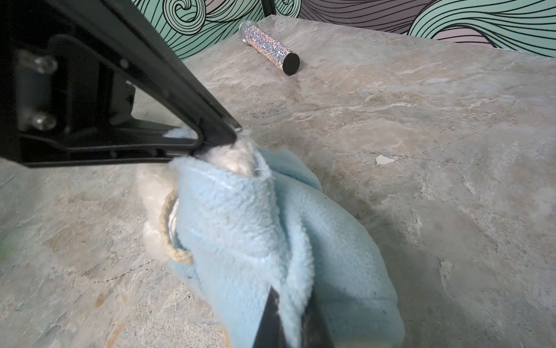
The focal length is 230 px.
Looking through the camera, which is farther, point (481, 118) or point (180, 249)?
point (481, 118)

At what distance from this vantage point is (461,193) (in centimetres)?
21.8

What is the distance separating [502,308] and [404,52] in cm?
39.0

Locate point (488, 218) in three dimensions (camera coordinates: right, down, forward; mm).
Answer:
(190, 37, 198)

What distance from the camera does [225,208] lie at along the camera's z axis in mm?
87

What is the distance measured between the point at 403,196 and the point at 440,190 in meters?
0.037

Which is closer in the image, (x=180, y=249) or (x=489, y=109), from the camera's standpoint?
(x=180, y=249)

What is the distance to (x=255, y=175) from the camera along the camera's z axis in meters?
0.089

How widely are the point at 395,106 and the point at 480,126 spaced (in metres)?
0.101

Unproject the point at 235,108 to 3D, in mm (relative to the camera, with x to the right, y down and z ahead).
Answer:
(-71, -107, 399)

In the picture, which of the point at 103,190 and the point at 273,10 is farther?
the point at 273,10

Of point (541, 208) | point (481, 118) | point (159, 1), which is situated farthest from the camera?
point (159, 1)

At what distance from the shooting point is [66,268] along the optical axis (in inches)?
10.68

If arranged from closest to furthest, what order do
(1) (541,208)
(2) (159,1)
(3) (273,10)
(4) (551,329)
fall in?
(4) (551,329) → (1) (541,208) → (2) (159,1) → (3) (273,10)

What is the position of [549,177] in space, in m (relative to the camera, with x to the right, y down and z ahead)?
(0.264, 0.003, 0.207)

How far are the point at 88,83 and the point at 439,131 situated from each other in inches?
12.87

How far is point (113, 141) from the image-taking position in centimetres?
10.0

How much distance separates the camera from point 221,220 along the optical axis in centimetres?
8.8

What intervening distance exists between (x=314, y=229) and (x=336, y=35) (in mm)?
523

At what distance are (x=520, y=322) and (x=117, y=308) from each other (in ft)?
1.069

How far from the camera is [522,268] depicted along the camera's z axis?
17.1 cm

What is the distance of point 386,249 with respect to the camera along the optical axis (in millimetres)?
203

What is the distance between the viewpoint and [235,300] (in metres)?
0.089
